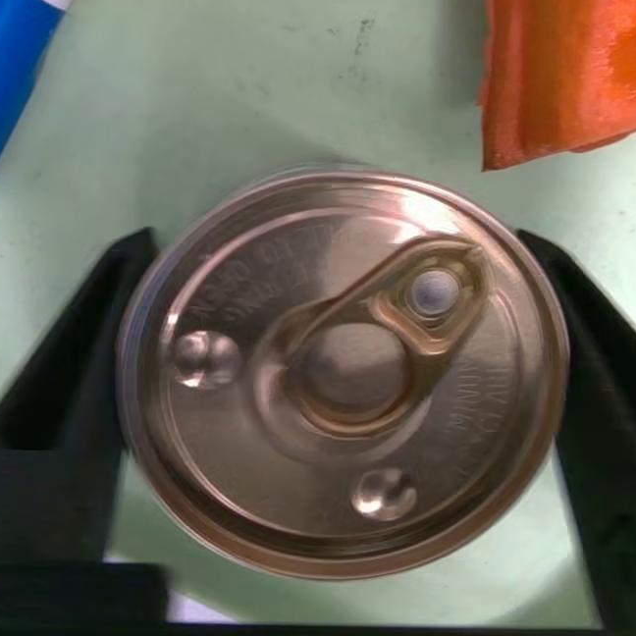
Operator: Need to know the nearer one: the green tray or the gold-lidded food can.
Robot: the gold-lidded food can
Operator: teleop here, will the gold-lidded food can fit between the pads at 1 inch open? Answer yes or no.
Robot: no
